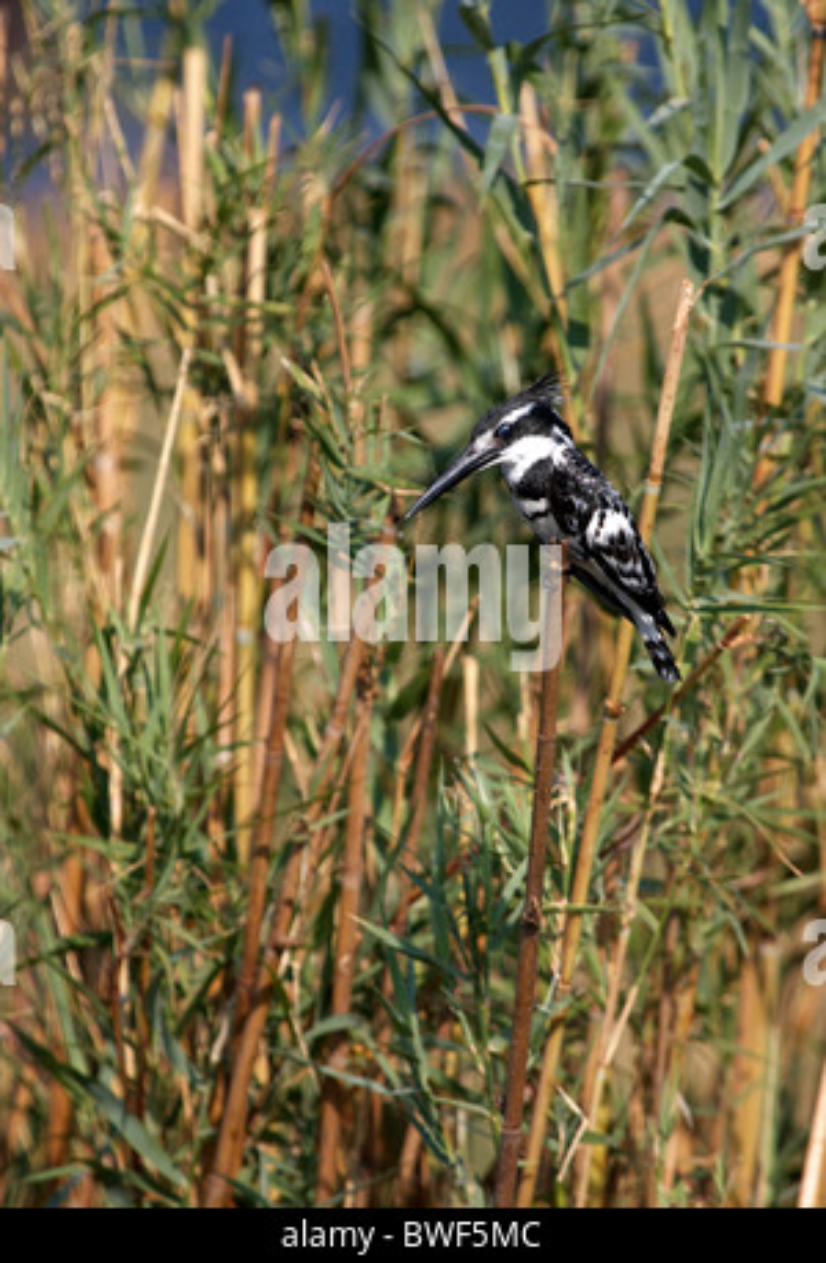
> i need the depth for the black and white bird at (568, 507)
(in meters) Roughly is fine. Number only.
1.3
